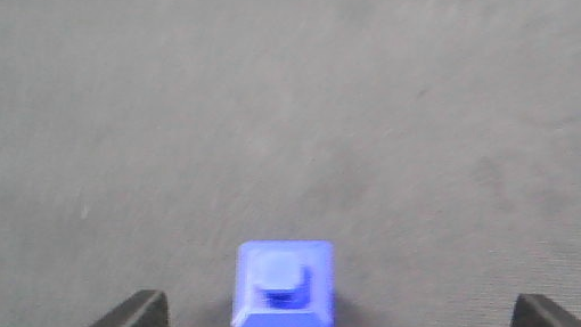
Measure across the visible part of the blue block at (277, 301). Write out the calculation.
Real size ≈ 4.8 cm
Endpoints: (234, 301), (333, 301)
Apparent size = 333 - 234 = 99 px
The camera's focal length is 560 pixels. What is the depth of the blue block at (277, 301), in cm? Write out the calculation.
Distance from the camera = focal length × real size / apparent size = 560 × 4.8 / 99 = 27.2 cm
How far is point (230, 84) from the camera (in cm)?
43.8
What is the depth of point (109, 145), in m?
0.41
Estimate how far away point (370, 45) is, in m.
0.46
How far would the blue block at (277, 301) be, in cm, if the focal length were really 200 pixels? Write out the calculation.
Distance from the camera = focal length × real size / apparent size = 200 × 4.8 / 99 = 9.7 cm
